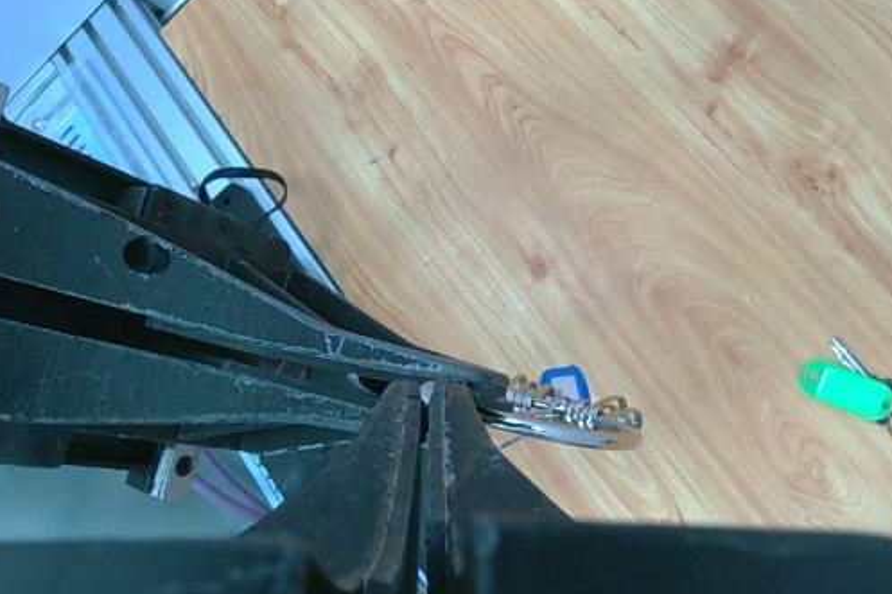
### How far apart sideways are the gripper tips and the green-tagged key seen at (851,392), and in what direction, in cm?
right: 24.2

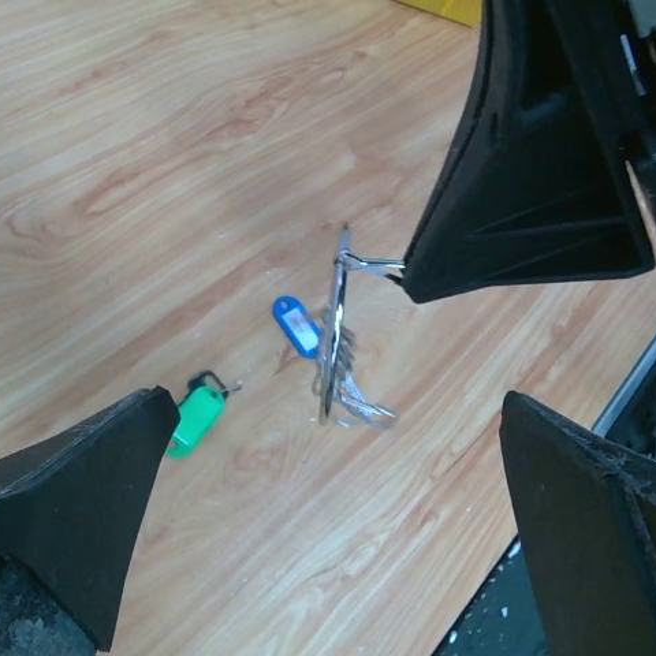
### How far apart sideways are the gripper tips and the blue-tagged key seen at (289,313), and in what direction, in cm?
left: 3.0

